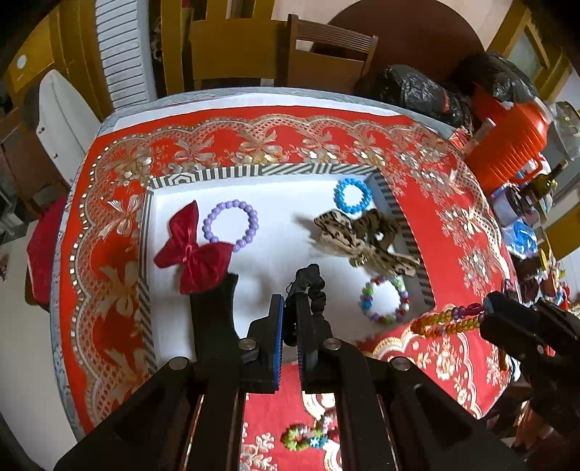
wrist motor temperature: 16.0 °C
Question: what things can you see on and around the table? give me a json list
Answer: ["red patterned tablecloth", "white tray with striped edge", "dark red bow", "purple bead bracelet", "blue bead bracelet", "multicoloured bead bracelets", "leopard print bow", "black scrunchie", "wooden chairs", "robot grippers"]

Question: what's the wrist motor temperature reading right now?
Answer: 16.0 °c

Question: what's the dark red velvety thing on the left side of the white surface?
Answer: it's a dark red velvet bow.

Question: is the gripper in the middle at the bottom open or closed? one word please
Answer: closed

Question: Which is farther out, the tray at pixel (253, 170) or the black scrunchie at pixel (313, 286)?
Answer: tray

